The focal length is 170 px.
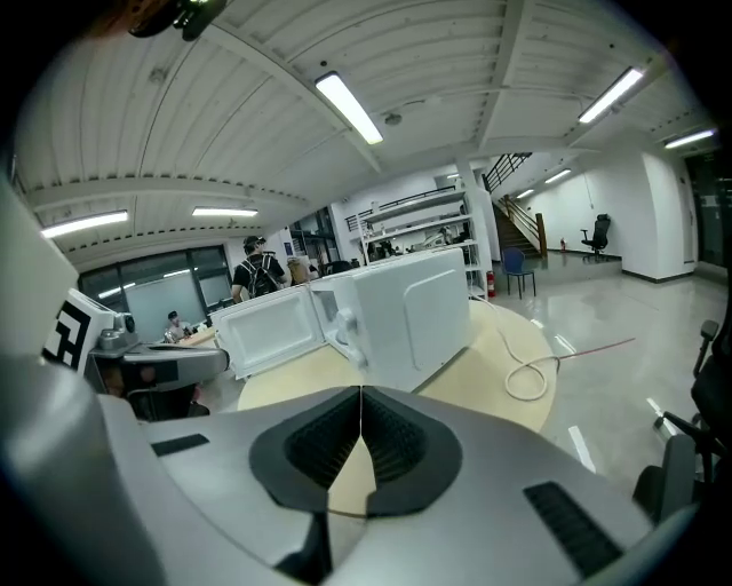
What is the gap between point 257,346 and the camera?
1.806 ft

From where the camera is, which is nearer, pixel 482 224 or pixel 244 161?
pixel 244 161

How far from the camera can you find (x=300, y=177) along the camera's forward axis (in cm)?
274.8

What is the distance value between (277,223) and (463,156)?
4620 mm

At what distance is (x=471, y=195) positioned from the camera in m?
2.50

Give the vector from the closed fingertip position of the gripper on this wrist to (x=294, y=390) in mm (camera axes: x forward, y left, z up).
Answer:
(323, 182, -197)

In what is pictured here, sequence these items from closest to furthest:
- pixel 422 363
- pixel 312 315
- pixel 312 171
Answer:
1. pixel 422 363
2. pixel 312 315
3. pixel 312 171

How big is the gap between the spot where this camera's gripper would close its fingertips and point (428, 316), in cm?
24.7

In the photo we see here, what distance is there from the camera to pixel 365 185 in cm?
335.7

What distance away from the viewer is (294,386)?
451mm

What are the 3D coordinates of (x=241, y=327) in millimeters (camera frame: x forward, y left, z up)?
(520, 414, -94)

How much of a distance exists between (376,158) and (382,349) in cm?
358.0

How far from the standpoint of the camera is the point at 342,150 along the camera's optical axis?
2.27 metres

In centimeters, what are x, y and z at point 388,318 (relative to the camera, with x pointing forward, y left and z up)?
(26.6, -3.9, -2.9)

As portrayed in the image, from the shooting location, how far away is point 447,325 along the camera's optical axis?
13.88 inches

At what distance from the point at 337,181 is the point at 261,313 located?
376.7 centimetres

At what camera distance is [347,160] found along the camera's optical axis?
2.59 m

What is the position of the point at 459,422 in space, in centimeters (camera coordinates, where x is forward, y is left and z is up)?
(5.8, -4.0, -5.1)

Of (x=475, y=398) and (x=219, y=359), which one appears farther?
(x=475, y=398)

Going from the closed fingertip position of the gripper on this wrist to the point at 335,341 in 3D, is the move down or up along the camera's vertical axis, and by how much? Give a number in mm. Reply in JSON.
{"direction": "down", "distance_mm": 87}

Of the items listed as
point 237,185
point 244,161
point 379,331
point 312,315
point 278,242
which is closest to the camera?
point 379,331

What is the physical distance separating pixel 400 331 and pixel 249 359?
0.55m

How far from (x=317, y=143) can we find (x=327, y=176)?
3.416ft

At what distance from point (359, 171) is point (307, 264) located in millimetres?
3261

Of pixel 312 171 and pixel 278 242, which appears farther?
pixel 278 242

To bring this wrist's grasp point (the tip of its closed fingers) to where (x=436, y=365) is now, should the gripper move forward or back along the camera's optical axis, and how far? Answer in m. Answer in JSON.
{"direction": "forward", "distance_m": 0.237}

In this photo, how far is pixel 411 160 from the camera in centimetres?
282.0
